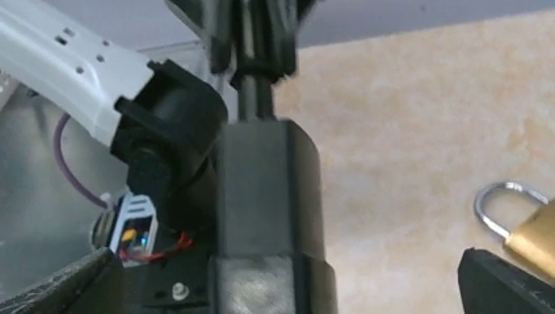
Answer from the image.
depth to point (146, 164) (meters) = 0.433
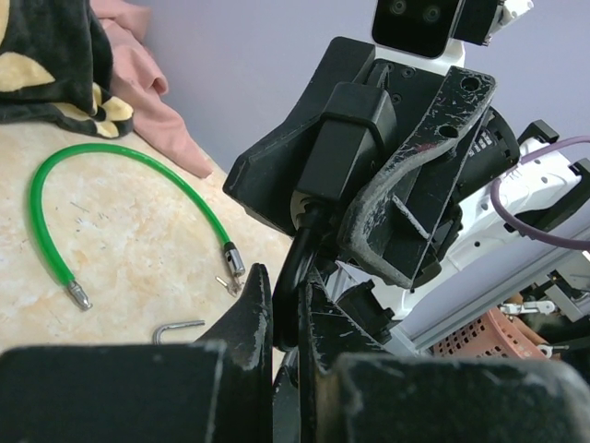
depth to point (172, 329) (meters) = 0.461
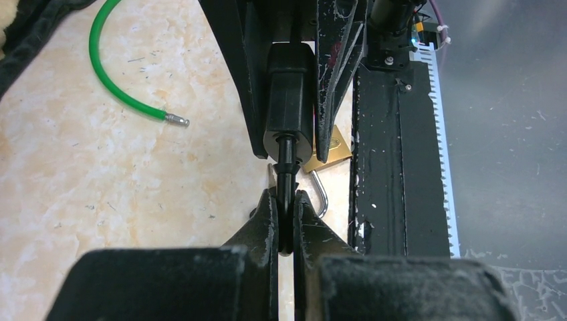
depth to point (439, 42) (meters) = 0.483
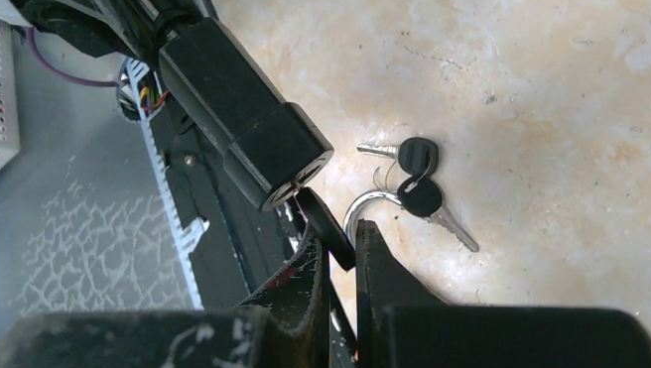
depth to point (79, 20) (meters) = 0.339
